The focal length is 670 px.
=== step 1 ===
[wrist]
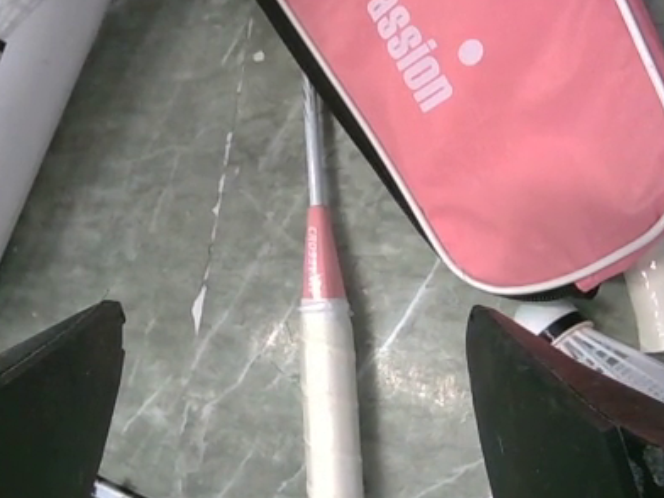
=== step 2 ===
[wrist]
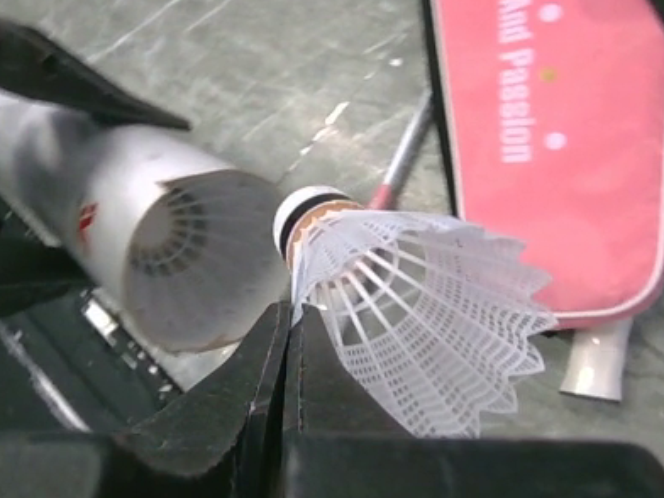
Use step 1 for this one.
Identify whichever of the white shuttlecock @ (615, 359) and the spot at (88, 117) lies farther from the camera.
The spot at (88, 117).
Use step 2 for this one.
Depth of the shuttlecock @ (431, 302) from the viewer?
About 17.7 centimeters.
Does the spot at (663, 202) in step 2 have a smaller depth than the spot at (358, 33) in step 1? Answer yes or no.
No.
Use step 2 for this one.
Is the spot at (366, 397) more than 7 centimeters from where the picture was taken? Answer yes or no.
Yes.
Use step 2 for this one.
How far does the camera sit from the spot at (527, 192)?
About 36.4 centimeters.
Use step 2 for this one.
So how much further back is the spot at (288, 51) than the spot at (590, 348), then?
About 11.6 centimeters.
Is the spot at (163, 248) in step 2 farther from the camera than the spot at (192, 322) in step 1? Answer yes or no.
No.
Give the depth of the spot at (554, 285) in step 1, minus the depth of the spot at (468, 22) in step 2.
-15.6 centimeters.
